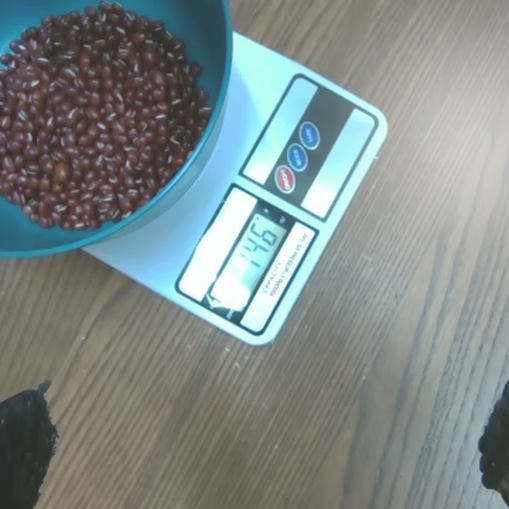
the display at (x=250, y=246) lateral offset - Left: 0.015 m.
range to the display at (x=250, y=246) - 0.254 m.
